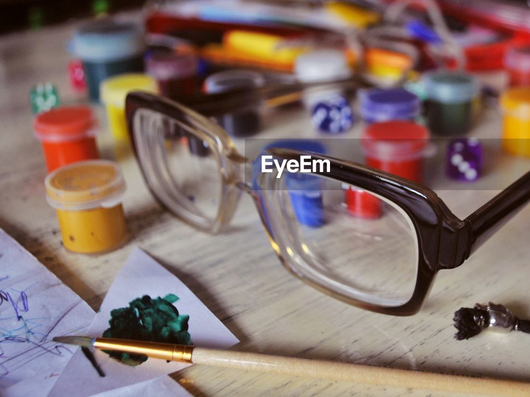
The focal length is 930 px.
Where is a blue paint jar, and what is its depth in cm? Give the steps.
Location: (304, 184)
Endpoints: (294, 140), (312, 226)
Size in the image = sqrt((312 - 294)^2 + (226 - 140)^2) = 88 px
Actual size ≈ 3.2 cm
Distance from the camera = focal length * actual size / size in the image = 930 * 3.2 / 88 = 33.8 cm
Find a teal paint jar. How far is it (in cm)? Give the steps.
Location: (107, 51)
Endpoints: (83, 70), (140, 28)
Size in the image = sqrt((140 - 83)^2 + (70 - 28)^2) = 71 px
Actual size ≈ 3.6 cm
Distance from the camera = focal length * actual size / size in the image = 930 * 3.6 / 71 = 47.2 cm
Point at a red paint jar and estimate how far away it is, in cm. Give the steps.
Location: (389, 158)
Endpoints: (354, 215), (412, 122)
Size in the image = sqrt((412 - 354)^2 + (215 - 122)^2) = 110 px
Actual size ≈ 4.2 cm
Distance from the camera = focal length * actual size / size in the image = 930 * 4.2 / 110 = 35.5 cm
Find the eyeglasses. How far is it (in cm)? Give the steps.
Location: (322, 208)
Endpoints: (136, 155), (476, 247)
Size in the image = sqrt((476 - 136)^2 + (247 - 155)^2) = 352 px
Actual size ≈ 12.5 cm
Distance from the camera = focal length * actual size / size in the image = 930 * 12.5 / 352 = 33.0 cm
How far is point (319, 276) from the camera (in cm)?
31.9
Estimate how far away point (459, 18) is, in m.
0.562
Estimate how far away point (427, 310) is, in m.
0.304
